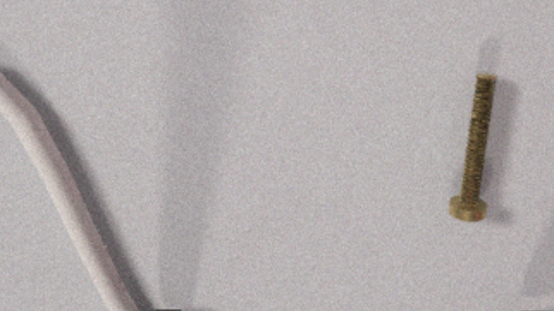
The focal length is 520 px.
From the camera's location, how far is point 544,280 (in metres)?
0.11

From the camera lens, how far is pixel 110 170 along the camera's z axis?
113mm

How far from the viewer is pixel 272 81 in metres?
0.10

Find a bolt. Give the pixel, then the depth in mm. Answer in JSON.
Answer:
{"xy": [475, 153], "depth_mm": 98}

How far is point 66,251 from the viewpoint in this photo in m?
0.12
